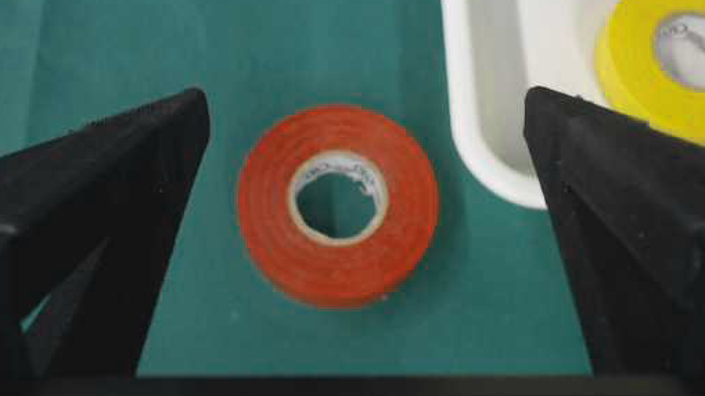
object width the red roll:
7.5 cm.
